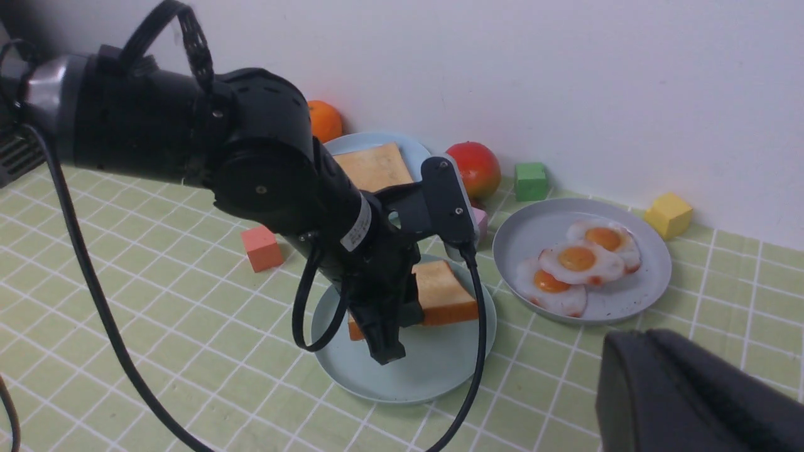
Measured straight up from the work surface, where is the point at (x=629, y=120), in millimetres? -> It's 114 millimetres up.
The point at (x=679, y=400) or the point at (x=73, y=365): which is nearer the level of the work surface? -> The point at (x=73, y=365) is lower.
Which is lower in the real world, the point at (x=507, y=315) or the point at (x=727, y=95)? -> The point at (x=507, y=315) is lower.
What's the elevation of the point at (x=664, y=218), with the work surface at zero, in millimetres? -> It's 31 millimetres up.
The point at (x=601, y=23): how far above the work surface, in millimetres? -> It's 216 millimetres up.
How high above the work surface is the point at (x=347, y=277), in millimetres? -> Its height is 169 millimetres.
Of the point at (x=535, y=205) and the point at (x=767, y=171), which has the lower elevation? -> The point at (x=535, y=205) is lower.
